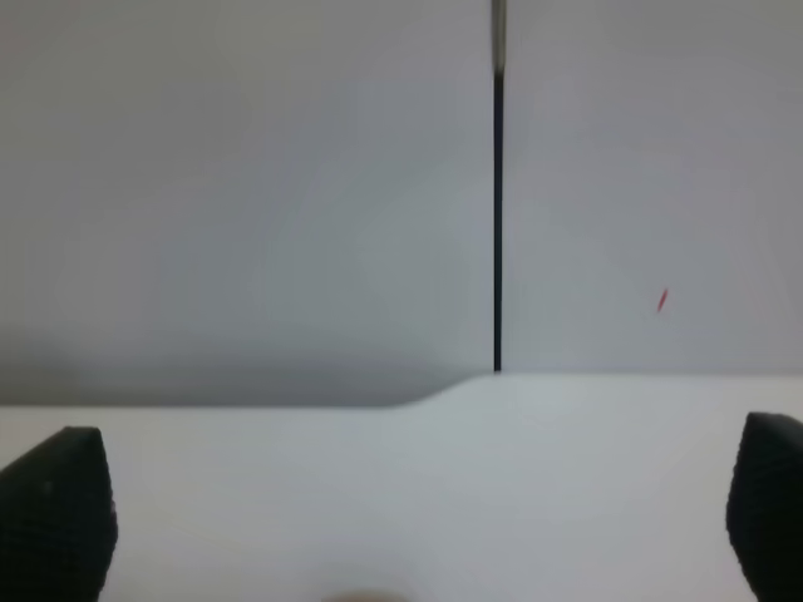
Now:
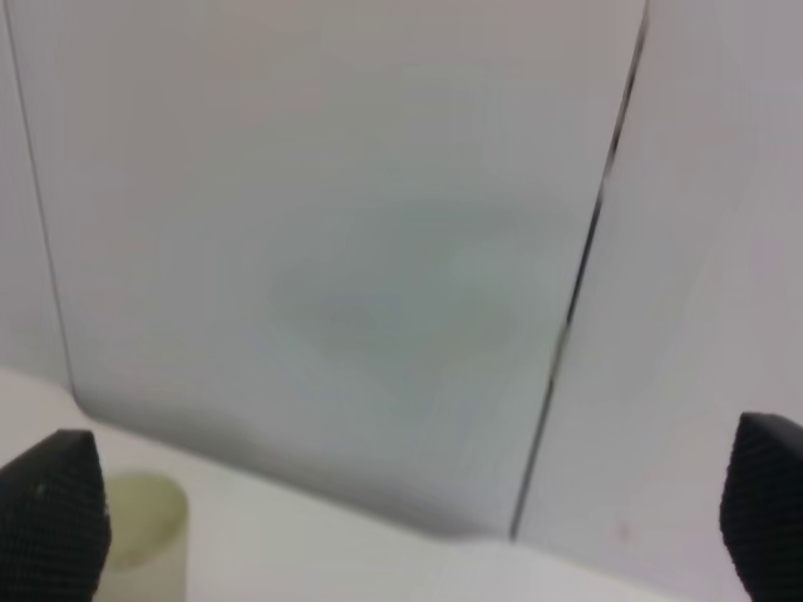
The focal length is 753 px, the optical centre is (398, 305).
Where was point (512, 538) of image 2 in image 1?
[497, 369]
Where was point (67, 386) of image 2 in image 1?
out of view
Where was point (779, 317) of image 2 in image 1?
out of view
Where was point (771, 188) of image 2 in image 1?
out of view
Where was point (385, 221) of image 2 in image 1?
out of view
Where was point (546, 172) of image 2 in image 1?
out of view
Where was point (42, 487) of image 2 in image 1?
on the gripper
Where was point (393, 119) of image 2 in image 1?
out of view
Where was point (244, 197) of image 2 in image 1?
out of view
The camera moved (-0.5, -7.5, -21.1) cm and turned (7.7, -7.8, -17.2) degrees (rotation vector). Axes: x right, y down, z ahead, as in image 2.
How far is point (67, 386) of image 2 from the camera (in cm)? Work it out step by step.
Same point in image 1: out of view, so can't triangulate
Depth ≈ 68.3 cm
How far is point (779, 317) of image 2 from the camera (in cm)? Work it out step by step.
Same point in image 1: out of view, so can't triangulate
Depth ≈ 39.5 cm
